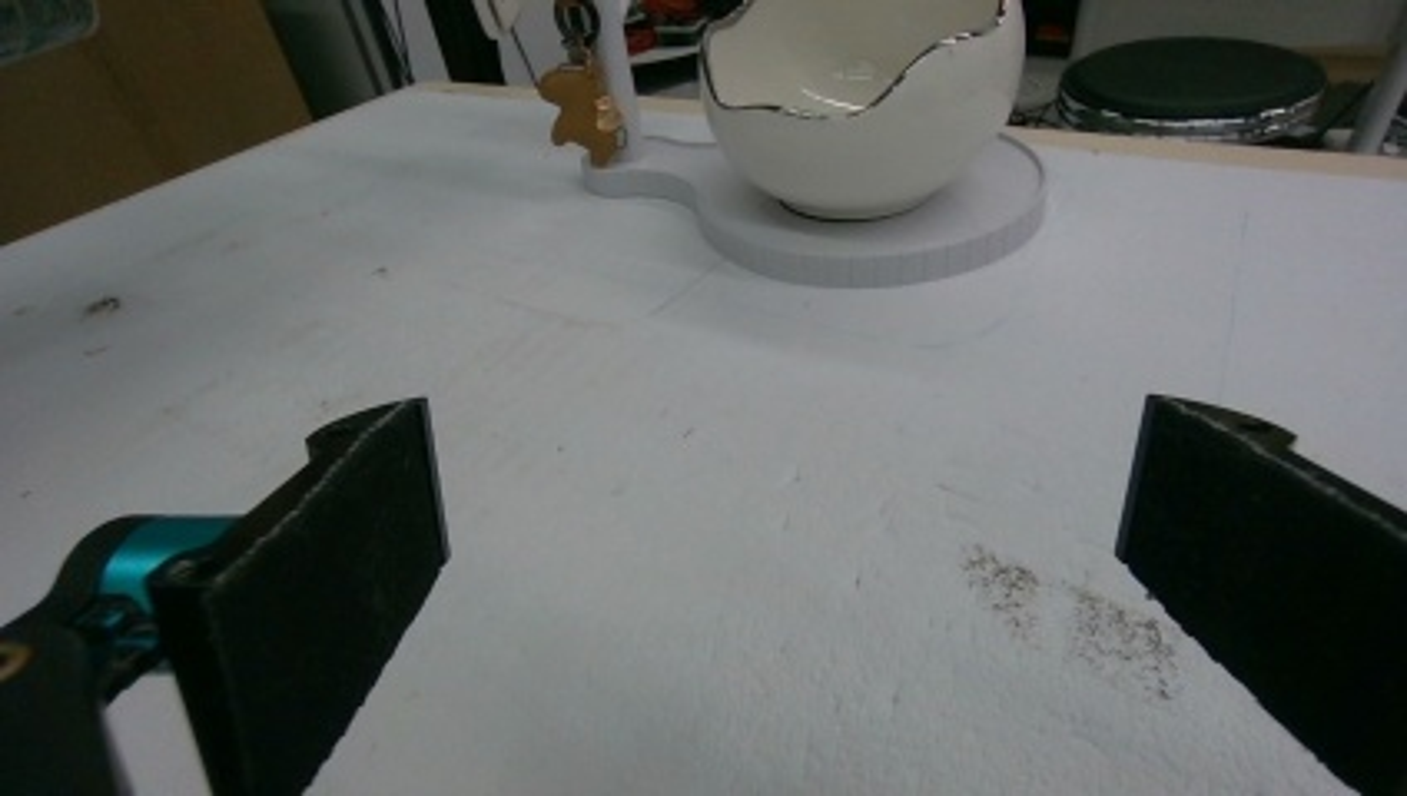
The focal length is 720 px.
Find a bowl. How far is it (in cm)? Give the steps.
Position in the image: (861, 150)
Edge pixels: (708, 109), (1010, 109)
Size in pixels = 1010 - 708 = 302 px
Real size ≈ 12.2 cm
Distance from the camera = focal length * real size / size in pixels = 720 * 12.2 / 302 = 29.1 cm
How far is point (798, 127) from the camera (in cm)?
27.8
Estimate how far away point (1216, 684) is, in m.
0.160
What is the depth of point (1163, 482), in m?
0.085
